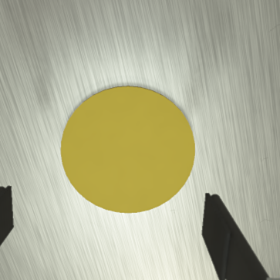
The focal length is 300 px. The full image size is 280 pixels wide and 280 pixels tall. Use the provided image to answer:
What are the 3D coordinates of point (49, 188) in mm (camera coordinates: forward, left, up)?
(224, 69, -37)

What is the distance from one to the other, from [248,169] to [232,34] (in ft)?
0.320

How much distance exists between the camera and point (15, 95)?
7.94 inches

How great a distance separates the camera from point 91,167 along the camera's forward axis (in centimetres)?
21.6

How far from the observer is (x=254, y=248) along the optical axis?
246mm

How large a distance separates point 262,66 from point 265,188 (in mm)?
92

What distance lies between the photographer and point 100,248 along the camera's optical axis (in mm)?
242

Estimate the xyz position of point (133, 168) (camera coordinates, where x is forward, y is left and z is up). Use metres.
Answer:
(0.217, 0.005, -0.021)

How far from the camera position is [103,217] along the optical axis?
0.233 m

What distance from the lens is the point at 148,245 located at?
24.3cm

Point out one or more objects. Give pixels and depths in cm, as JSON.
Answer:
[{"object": "coaster", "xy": [127, 150], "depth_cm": 21.2}]

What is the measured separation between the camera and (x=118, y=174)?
21.8cm

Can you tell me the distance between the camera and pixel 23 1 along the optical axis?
0.183 m
